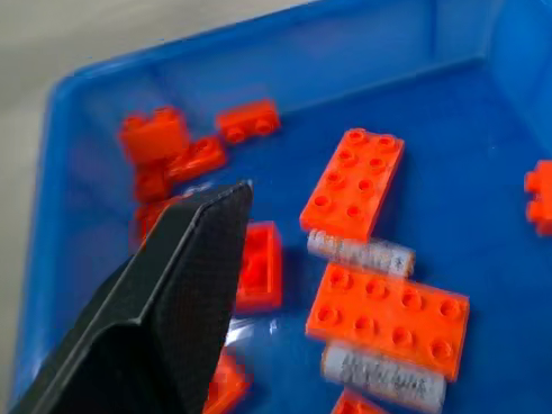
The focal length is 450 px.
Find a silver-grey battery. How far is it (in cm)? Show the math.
Position in the image: (417, 388)
Edges: (323, 357), (445, 397)
Size in the image = √((445 - 323)² + (397 - 357)²) = 128 px
Real size ≈ 4.8 cm
Depth = focal length × real size / size in the image = 450 × 4.8 / 128 = 16.9 cm
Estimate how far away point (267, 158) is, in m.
0.247
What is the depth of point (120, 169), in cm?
23.4
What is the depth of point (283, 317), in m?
0.196
